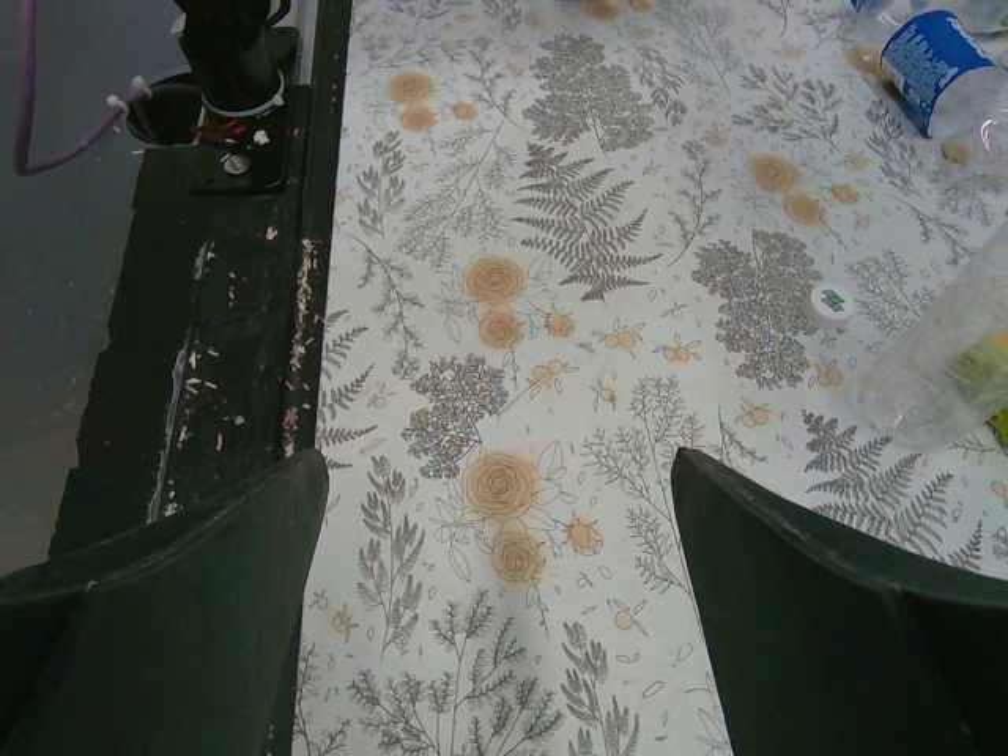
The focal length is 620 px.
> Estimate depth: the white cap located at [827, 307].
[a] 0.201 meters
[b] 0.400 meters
b
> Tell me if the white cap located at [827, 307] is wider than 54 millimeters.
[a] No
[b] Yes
a
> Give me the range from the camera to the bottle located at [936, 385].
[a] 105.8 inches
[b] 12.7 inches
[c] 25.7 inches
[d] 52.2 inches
b
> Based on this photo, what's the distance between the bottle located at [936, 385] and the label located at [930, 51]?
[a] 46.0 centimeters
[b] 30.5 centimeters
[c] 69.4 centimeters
b
